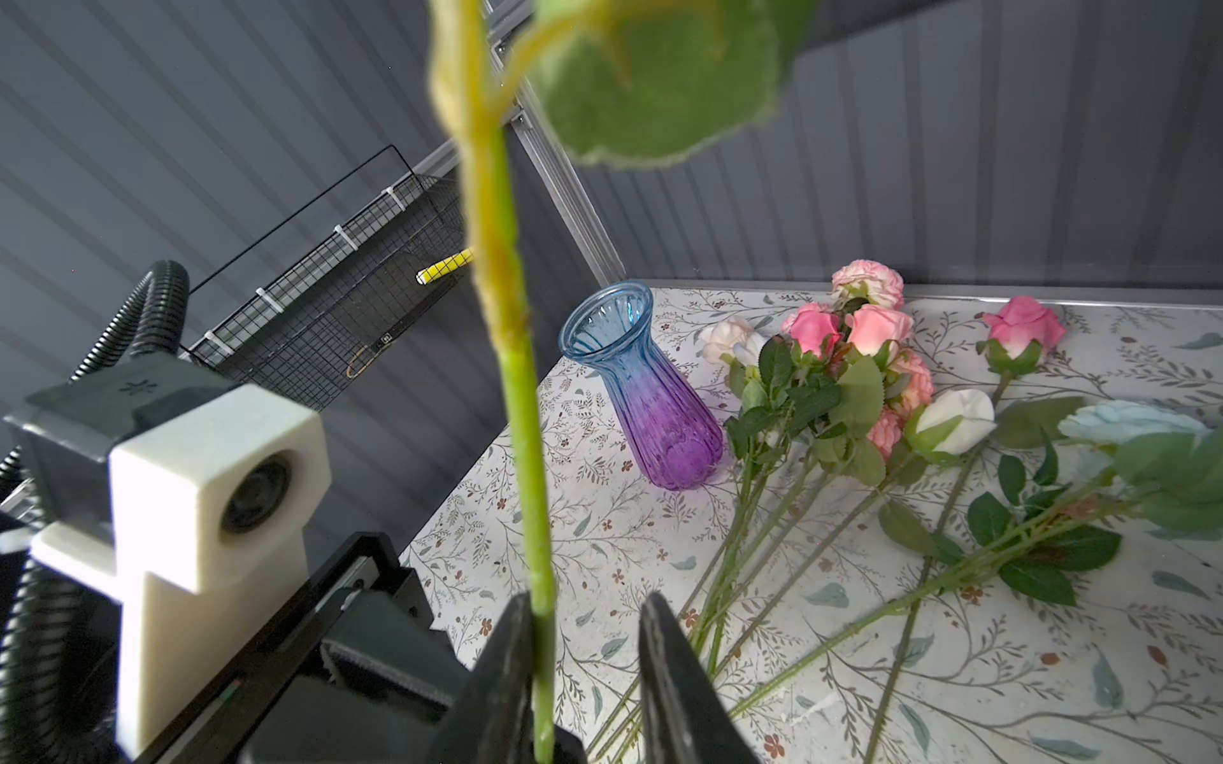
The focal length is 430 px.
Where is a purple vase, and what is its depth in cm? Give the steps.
Position in the image: (669, 425)
Endpoints: (592, 295), (691, 487)
Apparent span = √((691 - 592)² + (487 - 295)²) = 216 px
Actual span ≈ 22.8 cm
Distance = focal length × actual span / apparent span = 430 × 22.8 / 216 = 45.4 cm
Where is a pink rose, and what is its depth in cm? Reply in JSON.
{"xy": [868, 279], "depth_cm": 47.7}
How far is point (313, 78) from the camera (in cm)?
56.3
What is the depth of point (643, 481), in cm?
54.2
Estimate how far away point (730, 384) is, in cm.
55.0
